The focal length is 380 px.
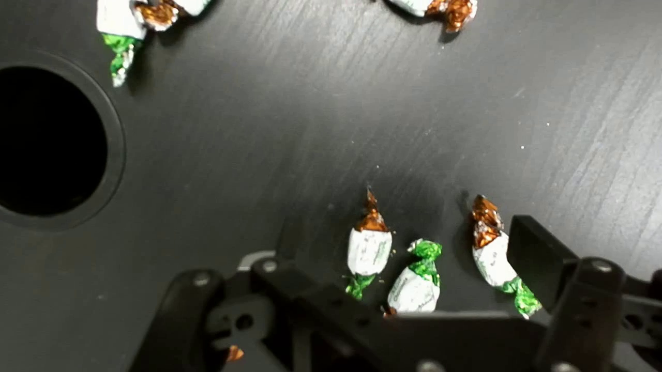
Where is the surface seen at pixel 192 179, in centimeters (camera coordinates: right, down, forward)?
(-7.1, -0.4, 19.0)

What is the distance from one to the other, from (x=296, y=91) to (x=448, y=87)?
0.243 ft

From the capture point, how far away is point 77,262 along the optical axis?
196 mm

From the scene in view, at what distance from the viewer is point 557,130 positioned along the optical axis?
7.40 inches

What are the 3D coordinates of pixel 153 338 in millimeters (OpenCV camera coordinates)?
(-41, 34, 86)

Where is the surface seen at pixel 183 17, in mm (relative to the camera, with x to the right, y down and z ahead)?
(-70, -80, 178)

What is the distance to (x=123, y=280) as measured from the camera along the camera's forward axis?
198 millimetres

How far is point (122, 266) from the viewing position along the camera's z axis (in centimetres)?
19.7

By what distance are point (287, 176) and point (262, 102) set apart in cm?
3.8

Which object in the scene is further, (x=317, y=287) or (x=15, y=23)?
(x=15, y=23)

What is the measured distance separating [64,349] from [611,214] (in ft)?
0.971

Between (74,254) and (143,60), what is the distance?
105 mm

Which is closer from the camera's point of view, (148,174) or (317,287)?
(317,287)

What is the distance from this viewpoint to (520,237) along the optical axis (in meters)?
0.149

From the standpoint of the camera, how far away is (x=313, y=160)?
0.622 ft

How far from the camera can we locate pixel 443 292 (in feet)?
0.660

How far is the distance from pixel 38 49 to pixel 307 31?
0.420 ft

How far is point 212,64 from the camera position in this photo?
0.597 ft

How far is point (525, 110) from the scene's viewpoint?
186 mm

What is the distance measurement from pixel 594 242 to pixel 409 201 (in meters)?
0.099
